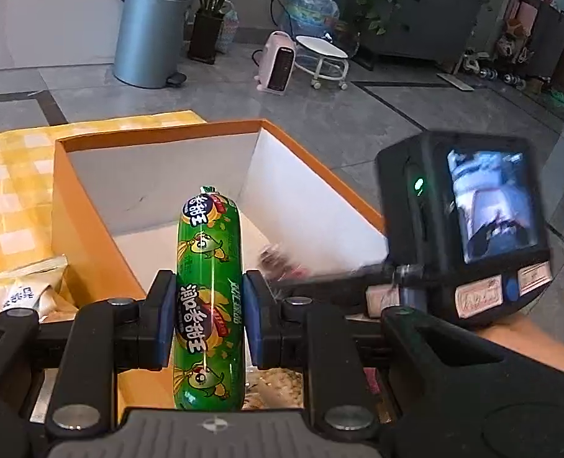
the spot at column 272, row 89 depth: 1.81 meters
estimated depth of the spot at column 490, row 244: 0.17 meters
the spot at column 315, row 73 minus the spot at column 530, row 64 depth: -2.24 meters
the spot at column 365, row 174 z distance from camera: 1.54 meters
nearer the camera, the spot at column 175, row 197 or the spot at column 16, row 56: The spot at column 175, row 197
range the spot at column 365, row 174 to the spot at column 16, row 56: 1.27 meters
